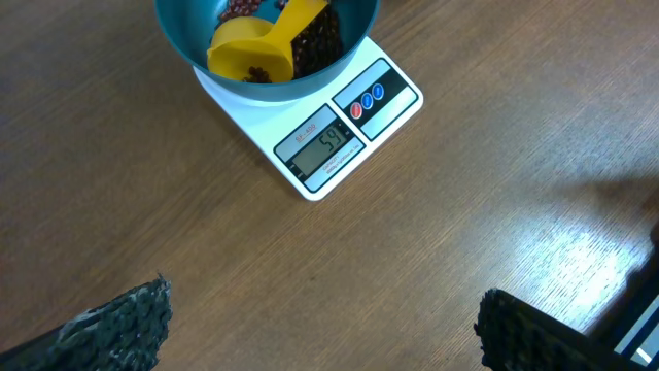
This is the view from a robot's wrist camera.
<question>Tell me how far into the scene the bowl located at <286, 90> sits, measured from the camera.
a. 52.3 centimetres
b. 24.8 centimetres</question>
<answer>b.</answer>
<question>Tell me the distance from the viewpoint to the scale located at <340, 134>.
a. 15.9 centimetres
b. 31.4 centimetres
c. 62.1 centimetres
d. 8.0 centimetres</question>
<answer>b.</answer>
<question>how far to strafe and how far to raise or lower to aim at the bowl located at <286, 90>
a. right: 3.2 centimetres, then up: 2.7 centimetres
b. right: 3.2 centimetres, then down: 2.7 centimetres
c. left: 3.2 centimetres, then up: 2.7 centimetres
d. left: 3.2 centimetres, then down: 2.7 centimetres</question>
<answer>c.</answer>
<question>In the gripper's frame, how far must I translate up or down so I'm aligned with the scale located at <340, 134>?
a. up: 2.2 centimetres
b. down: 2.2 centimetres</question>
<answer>b.</answer>
